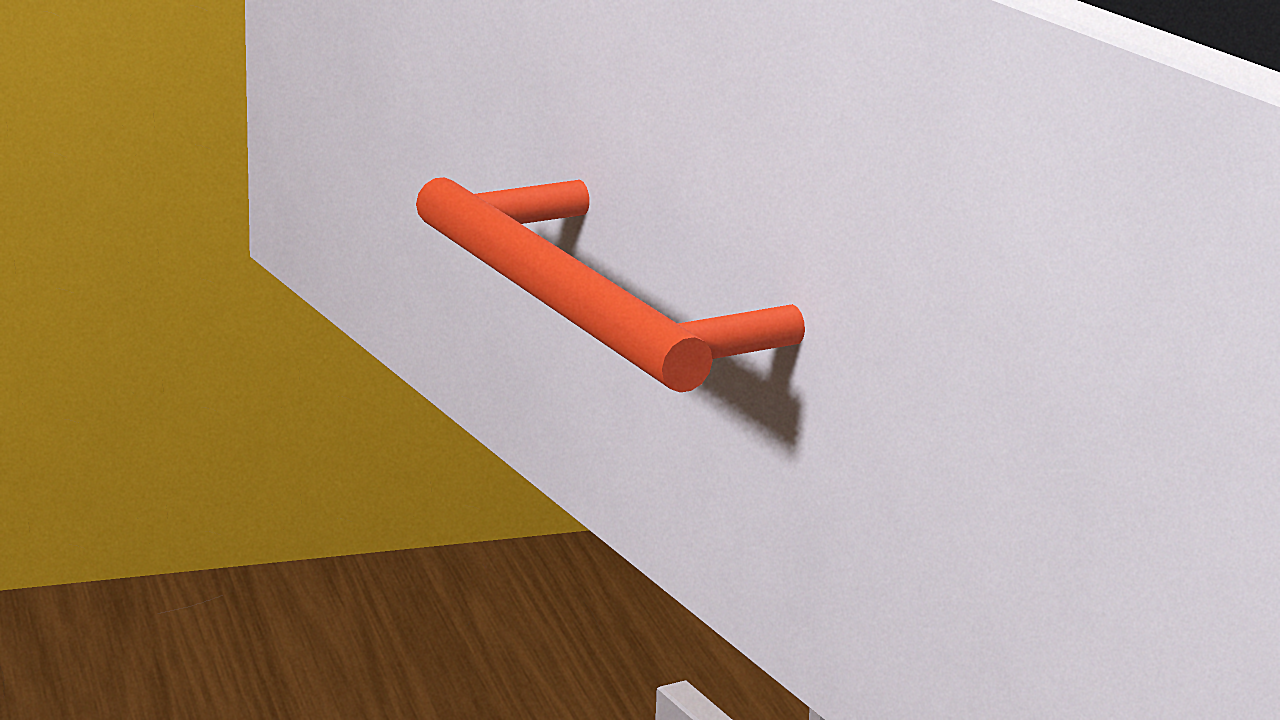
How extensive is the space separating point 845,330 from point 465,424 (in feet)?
0.59

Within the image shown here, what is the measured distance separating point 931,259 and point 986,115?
32 mm

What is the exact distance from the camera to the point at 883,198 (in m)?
0.48

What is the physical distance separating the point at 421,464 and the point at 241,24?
253 mm

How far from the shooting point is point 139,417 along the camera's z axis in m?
1.30

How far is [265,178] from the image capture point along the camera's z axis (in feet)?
2.45

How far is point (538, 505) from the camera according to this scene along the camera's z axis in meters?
1.39

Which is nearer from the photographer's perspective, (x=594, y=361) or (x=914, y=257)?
(x=914, y=257)

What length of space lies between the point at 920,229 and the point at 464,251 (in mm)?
193

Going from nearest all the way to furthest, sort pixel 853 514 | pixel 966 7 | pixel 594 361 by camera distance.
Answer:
pixel 966 7, pixel 853 514, pixel 594 361

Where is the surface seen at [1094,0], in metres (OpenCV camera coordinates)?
(0.152, -0.120, 0.876)

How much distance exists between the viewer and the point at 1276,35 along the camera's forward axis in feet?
2.63

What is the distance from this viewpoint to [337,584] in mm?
1330

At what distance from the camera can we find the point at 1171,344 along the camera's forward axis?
16.24 inches

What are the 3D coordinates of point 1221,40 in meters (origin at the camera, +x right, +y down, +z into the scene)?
(0.183, -0.101, 0.825)

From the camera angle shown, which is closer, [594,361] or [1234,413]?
[1234,413]

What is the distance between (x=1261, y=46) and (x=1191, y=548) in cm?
42.6

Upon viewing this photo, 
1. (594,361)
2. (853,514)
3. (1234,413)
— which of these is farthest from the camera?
(594,361)

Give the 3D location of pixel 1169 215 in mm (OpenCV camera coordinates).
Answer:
(82, -23, 408)

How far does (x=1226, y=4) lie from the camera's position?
32.30 inches

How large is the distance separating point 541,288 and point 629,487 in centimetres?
7.3

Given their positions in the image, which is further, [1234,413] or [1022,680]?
[1022,680]

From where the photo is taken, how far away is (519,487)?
4.523 ft
